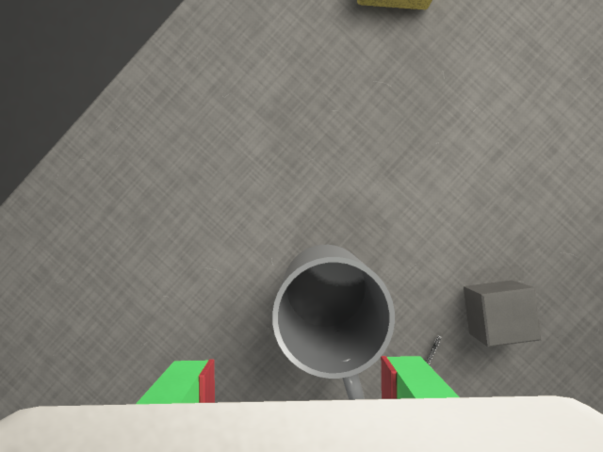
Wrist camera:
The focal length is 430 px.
(1) What distance is the block at pixel x=502, y=313 from the camera at? No need to be exact. Reply in plain English.
Solution: Roughly 314 mm from the viewpoint.
(2) Say the depth of the bolt at pixel x=433, y=349. No need to be exact. Reply in plain English.
Solution: Maybe 348 mm.
(3) I want to know how far the mug at pixel x=333, y=315 is from the camera. No need to be exact. Reply in plain English.
Solution: Maybe 350 mm.
(4) The point at x=306, y=145 is less than 200 mm from camera, true? (yes/no)
Solution: no
(5) Along the viewing direction, how far away is the point at x=545, y=96? No need to be exact. Reply in plain English.
Solution: Roughly 348 mm from the viewpoint.
